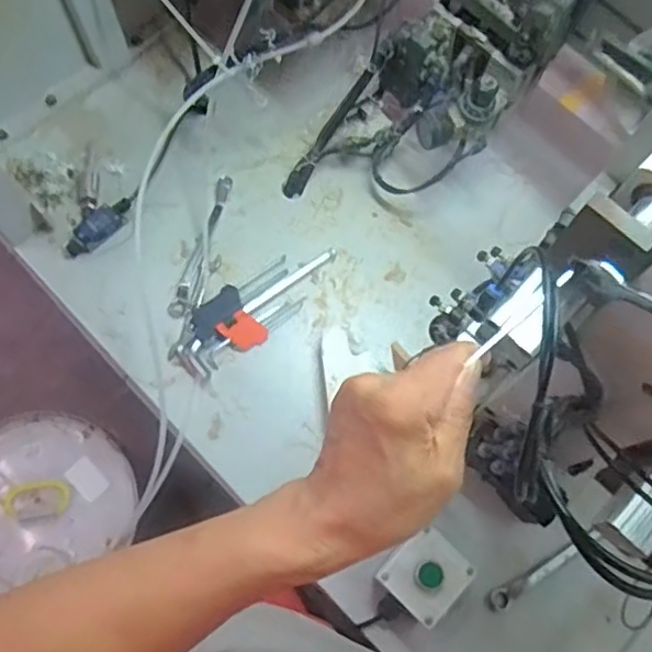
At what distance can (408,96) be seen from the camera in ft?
2.846

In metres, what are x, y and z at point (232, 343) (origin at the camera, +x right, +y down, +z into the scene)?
(-0.113, 0.021, 0.807)

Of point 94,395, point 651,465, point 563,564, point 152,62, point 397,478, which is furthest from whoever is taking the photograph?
point 94,395

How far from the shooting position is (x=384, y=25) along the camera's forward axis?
862 mm

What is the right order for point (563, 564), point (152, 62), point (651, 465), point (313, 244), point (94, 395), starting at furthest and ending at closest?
point (94, 395), point (152, 62), point (313, 244), point (563, 564), point (651, 465)

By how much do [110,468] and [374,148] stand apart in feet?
1.936

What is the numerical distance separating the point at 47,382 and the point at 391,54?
105.8 cm

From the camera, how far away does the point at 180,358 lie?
2.645ft

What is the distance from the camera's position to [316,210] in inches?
34.83

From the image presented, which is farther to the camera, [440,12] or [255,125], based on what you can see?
[255,125]

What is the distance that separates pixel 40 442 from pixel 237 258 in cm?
42.9

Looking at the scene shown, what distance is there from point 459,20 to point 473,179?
8.12 inches

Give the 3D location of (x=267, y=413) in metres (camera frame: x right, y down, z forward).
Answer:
(-0.071, 0.105, 0.805)

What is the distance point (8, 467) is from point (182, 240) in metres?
0.439

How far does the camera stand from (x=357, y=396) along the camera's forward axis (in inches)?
13.49

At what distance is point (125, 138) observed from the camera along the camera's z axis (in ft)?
2.998

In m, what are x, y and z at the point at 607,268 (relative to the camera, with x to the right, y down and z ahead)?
(0.152, -0.031, 0.359)

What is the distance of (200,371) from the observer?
0.794 meters

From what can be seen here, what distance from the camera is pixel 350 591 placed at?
0.715 metres

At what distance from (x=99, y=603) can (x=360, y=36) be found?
852 mm

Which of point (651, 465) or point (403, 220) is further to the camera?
point (403, 220)

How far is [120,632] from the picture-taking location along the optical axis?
0.334 m
